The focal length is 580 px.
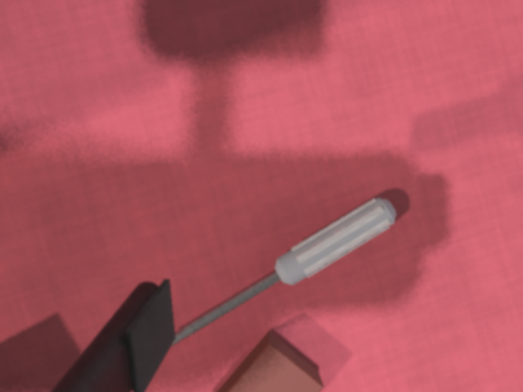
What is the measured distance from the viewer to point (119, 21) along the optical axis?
10.05 inches

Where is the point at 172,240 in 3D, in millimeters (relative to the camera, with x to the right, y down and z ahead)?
(-37, 19, 259)

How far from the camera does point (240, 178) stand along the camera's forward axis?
258mm

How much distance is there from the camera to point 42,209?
10.14 inches

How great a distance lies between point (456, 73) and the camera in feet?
0.85

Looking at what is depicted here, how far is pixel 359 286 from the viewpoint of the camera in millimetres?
261

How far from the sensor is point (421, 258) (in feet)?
0.85

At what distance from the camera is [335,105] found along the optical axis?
0.26 meters

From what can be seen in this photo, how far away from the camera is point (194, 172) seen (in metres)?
0.26
